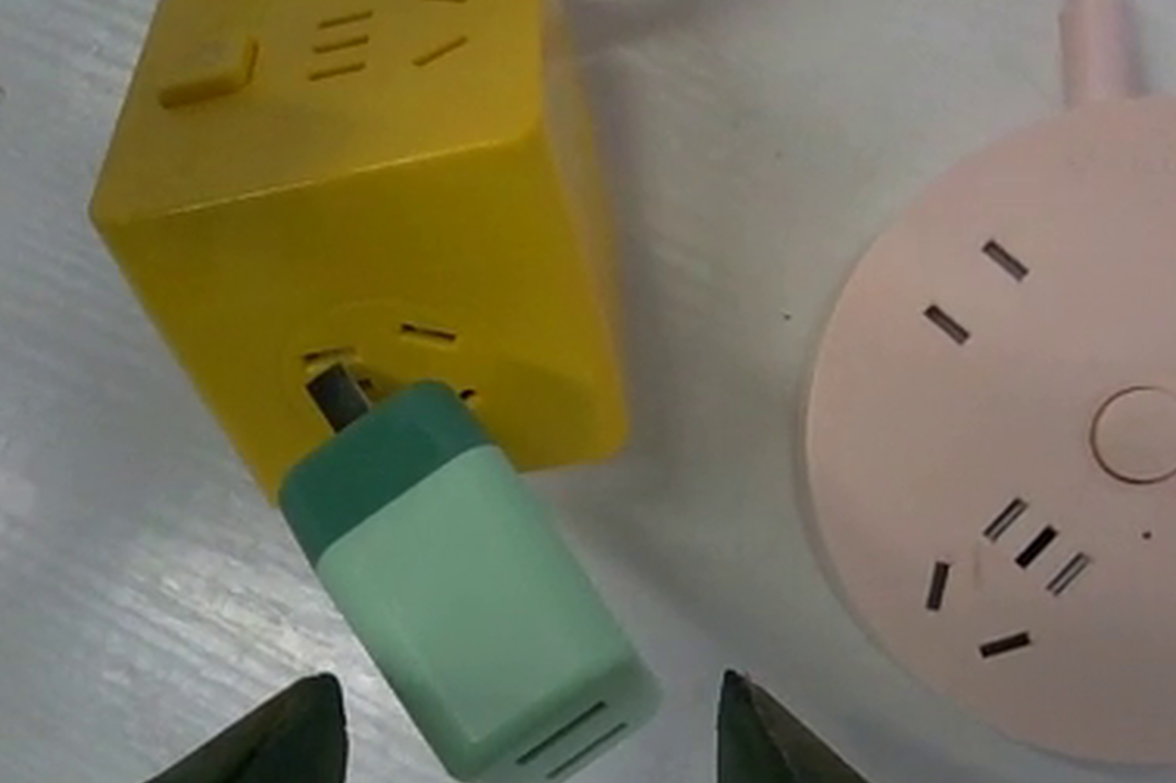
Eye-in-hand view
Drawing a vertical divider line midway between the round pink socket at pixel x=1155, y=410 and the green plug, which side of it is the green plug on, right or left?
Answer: Left
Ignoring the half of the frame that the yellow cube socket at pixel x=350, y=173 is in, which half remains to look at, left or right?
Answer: Right
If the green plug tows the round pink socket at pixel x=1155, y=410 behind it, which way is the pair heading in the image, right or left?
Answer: Left
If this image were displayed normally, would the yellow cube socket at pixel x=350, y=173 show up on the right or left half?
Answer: Left
